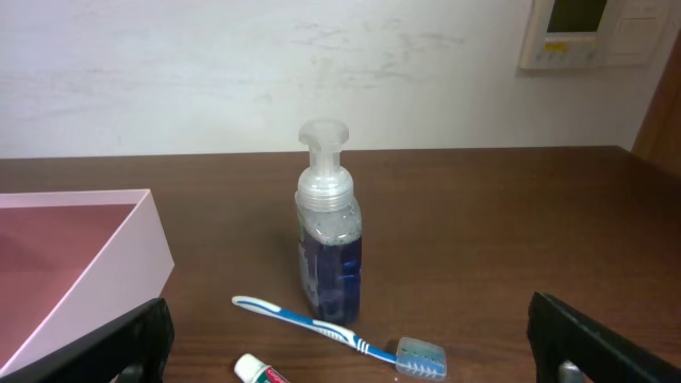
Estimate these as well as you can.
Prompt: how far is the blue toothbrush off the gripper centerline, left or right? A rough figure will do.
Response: It comes to 6 centimetres to the right.

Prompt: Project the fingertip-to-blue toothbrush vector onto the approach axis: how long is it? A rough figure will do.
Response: 10 centimetres along the approach axis.

